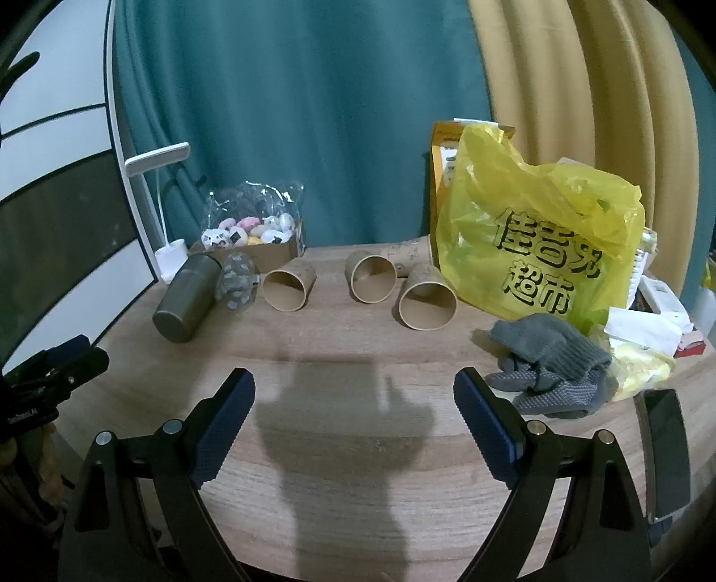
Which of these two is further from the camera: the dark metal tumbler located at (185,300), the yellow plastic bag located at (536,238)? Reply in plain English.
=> It would be the dark metal tumbler.
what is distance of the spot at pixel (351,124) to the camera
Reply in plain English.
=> That's 47.1 centimeters.
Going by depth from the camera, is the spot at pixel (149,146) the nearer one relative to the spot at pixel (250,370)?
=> nope
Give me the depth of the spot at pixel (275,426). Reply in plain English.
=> 25.2 centimeters from the camera.
